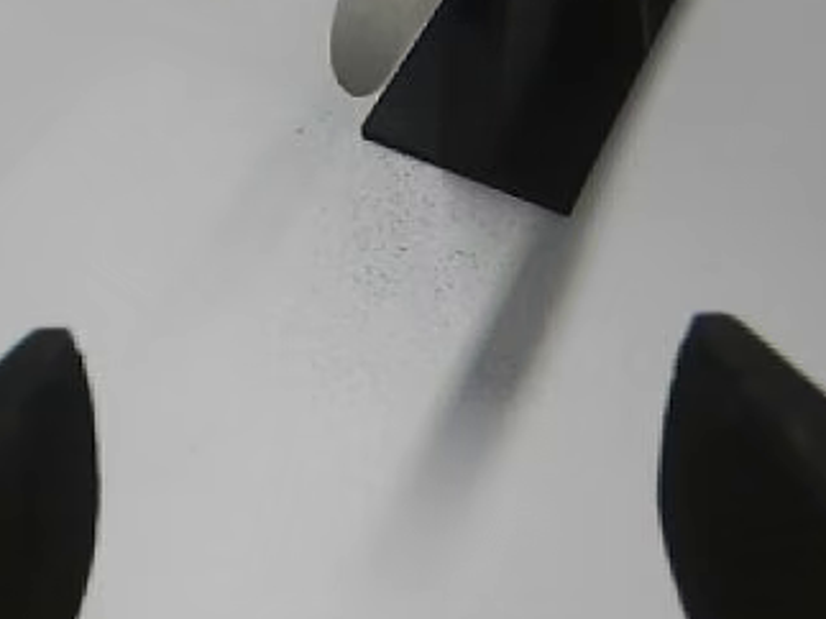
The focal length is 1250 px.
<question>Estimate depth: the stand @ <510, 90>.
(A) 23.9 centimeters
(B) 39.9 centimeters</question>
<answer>(B) 39.9 centimeters</answer>
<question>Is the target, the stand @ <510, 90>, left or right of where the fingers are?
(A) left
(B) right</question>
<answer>(B) right</answer>
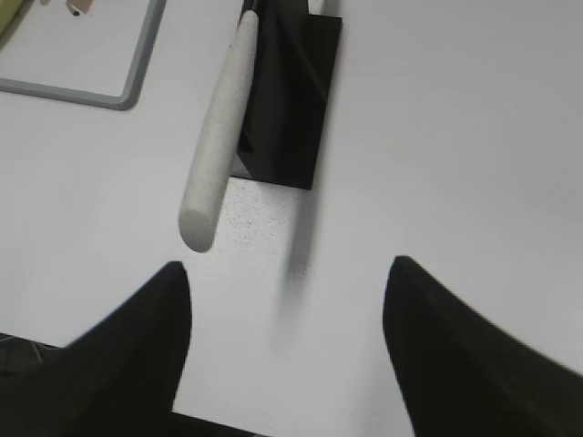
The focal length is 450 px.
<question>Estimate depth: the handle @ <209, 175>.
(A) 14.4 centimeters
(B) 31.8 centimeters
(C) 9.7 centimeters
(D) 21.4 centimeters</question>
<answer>(D) 21.4 centimeters</answer>
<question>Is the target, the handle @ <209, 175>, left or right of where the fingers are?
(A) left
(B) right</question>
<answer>(A) left</answer>
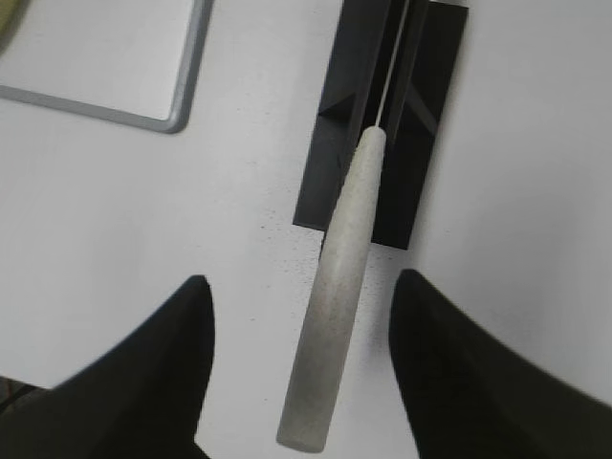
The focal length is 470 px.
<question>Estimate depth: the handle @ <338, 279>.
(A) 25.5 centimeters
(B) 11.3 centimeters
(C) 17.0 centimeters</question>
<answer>(C) 17.0 centimeters</answer>
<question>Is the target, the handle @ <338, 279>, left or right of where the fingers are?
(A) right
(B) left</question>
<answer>(A) right</answer>
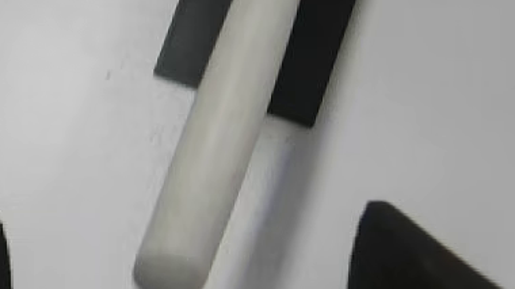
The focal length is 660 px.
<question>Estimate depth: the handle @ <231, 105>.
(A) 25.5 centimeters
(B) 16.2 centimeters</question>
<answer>(B) 16.2 centimeters</answer>
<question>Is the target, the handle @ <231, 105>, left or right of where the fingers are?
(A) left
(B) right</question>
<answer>(B) right</answer>
